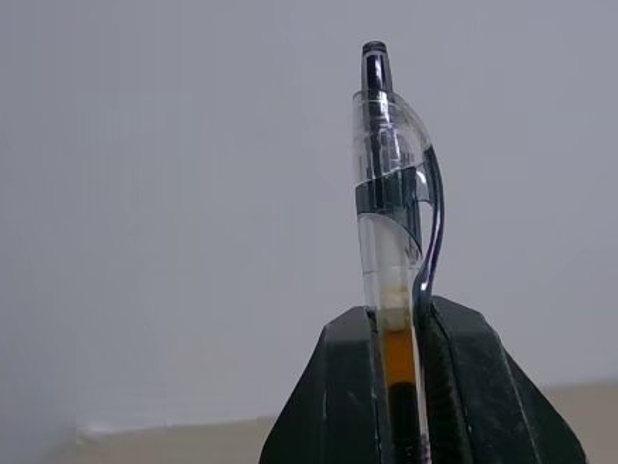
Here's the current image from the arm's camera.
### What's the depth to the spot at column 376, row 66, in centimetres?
11.0

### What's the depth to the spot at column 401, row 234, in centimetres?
9.4

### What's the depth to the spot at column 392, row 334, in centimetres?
8.8

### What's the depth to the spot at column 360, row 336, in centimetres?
8.1

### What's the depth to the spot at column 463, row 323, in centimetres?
7.9

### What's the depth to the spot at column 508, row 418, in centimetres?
6.1

